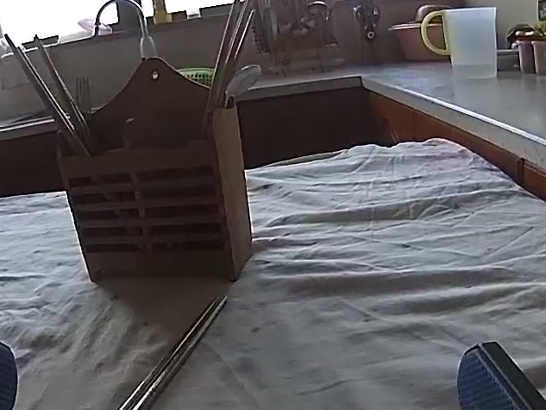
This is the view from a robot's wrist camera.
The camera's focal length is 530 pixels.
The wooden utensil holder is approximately 147 mm in width.
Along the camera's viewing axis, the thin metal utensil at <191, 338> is 323 mm out.
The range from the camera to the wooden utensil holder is 406 mm.
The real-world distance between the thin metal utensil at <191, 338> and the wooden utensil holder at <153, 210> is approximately 119 mm.
